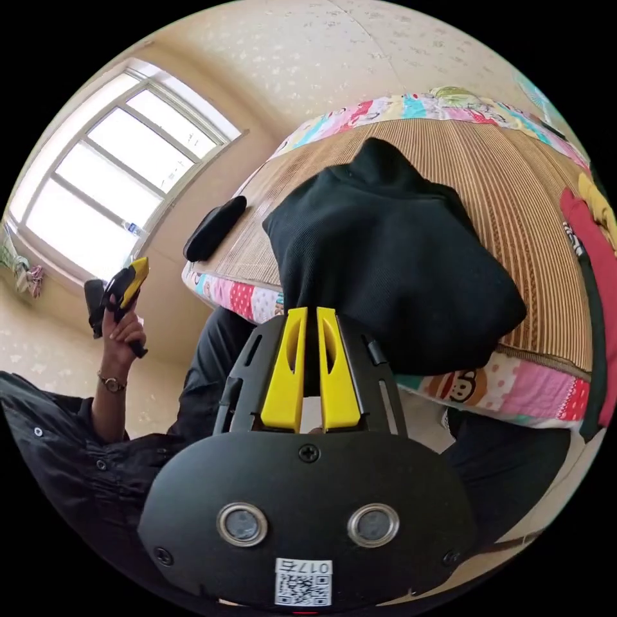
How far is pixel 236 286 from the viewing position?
0.430 meters

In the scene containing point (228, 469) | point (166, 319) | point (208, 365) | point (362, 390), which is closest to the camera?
point (228, 469)

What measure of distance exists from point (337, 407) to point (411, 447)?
0.101ft

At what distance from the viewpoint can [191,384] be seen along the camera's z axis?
34.6 cm

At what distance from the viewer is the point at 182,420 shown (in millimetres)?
286

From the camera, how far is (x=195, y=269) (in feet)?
2.285

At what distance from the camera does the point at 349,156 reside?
0.419m

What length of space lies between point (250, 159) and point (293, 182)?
122.8 centimetres

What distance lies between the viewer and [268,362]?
0.264ft

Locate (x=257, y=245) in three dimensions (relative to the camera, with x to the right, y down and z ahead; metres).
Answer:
(-0.137, -0.185, 0.451)

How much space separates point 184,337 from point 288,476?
1.581 metres

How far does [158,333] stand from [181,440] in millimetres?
1260

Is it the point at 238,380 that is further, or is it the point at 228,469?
the point at 238,380

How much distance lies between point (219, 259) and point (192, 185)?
1066 millimetres

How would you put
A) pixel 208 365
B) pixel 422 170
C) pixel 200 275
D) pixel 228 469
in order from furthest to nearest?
1. pixel 200 275
2. pixel 208 365
3. pixel 422 170
4. pixel 228 469

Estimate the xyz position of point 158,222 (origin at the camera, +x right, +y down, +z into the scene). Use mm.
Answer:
(-1073, -660, 920)

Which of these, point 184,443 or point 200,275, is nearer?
point 184,443

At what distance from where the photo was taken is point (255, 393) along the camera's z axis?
0.067 meters

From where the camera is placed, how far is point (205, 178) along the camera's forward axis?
1037mm

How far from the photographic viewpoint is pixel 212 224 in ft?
1.948

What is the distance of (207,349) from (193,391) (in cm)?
10.7

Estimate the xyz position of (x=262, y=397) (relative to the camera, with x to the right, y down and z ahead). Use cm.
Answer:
(-1.8, 3.3, 6.7)

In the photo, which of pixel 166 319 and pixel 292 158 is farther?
pixel 166 319
